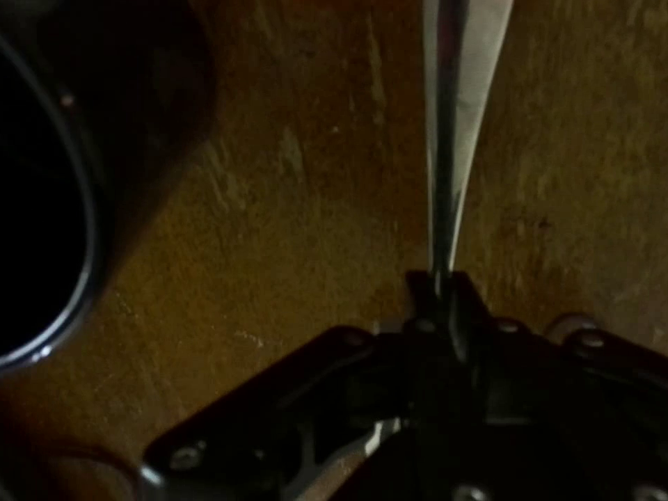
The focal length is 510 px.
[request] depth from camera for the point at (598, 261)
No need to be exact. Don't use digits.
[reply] Twenty centimetres.
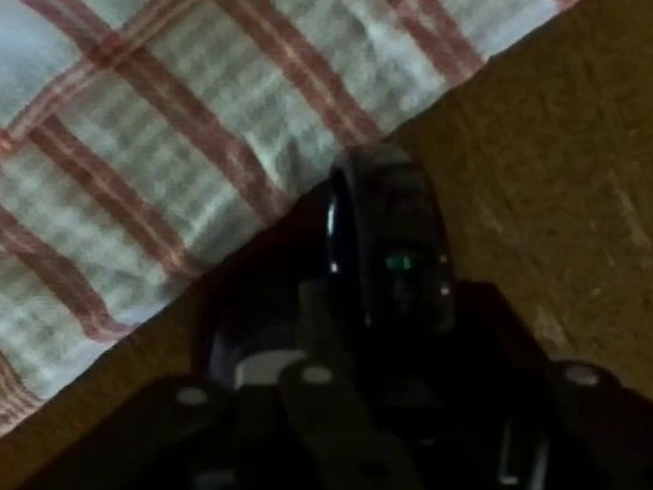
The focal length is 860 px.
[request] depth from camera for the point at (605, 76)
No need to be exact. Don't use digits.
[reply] Twenty-two centimetres.
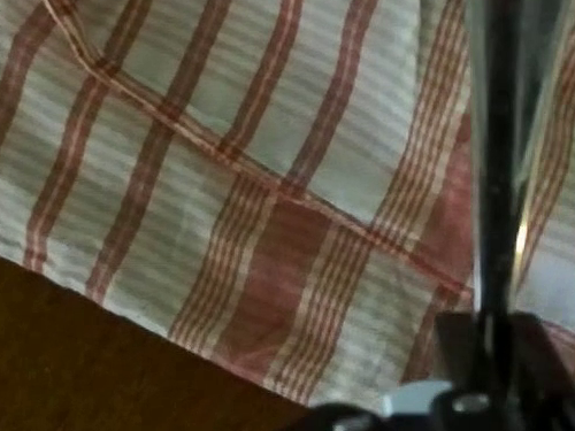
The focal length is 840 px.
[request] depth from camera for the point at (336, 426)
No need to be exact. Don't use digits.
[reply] Twelve centimetres.
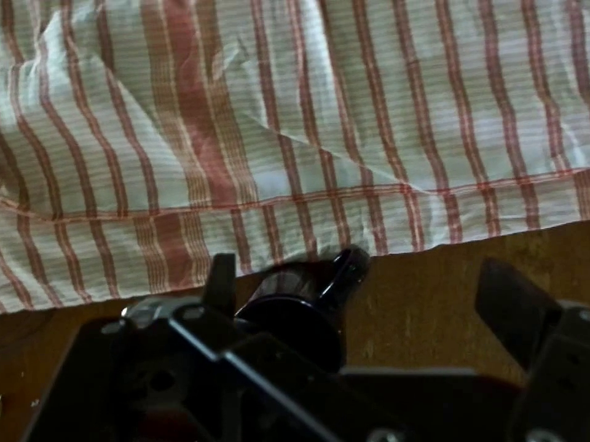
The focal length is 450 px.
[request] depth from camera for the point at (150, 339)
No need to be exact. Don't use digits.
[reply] Eleven centimetres.
